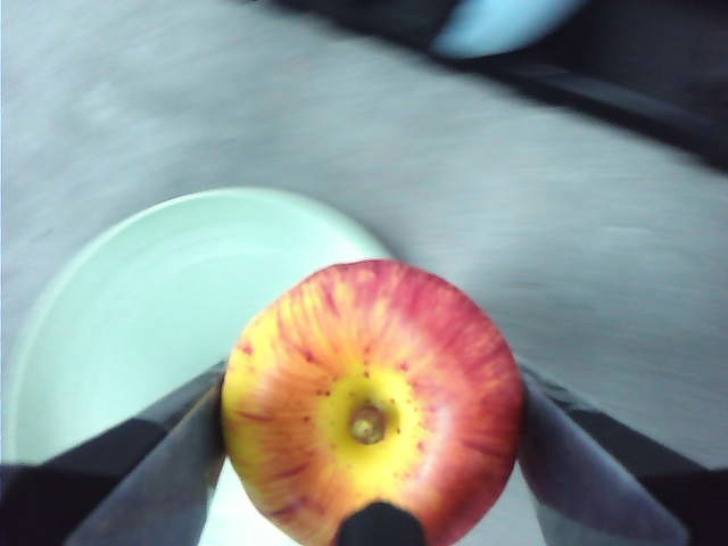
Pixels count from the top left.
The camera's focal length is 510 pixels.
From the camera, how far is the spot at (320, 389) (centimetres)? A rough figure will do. That's 11 centimeters.
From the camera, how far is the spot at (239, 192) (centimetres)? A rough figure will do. That's 30 centimeters.
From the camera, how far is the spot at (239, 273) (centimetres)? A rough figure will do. That's 28 centimeters.
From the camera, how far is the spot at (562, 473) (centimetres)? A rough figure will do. That's 10 centimeters.
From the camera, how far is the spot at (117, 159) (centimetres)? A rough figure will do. That's 32 centimeters.
